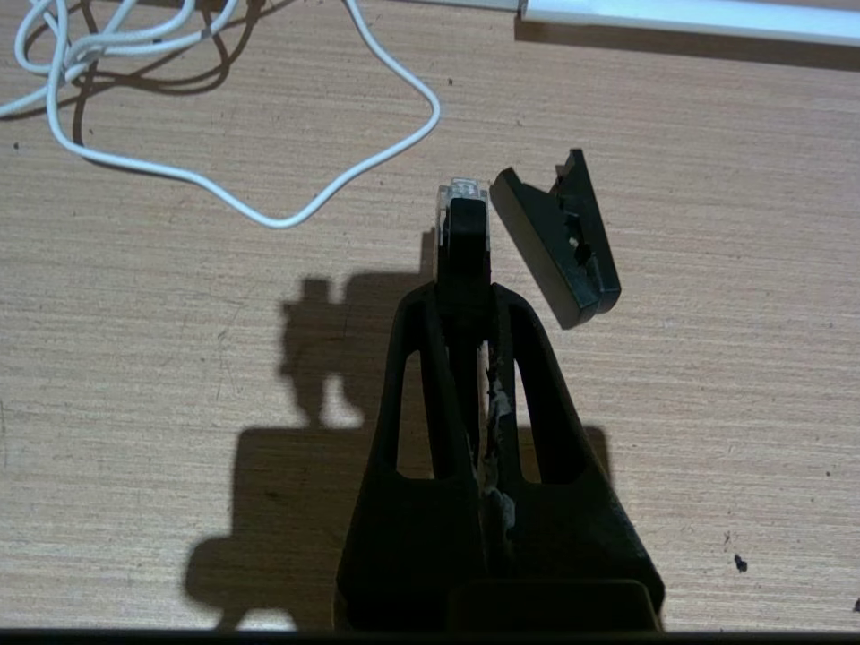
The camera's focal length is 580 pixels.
Q1. Can I get the width of the small black clip located at (556, 240)?
1) 0.017 meters
2) 0.011 meters
3) 0.028 meters
4) 0.045 meters
A1. 3

Q2. What length does the small black clip located at (556, 240) have?
1) 0.084 meters
2) 0.045 meters
3) 0.024 meters
A2. 2

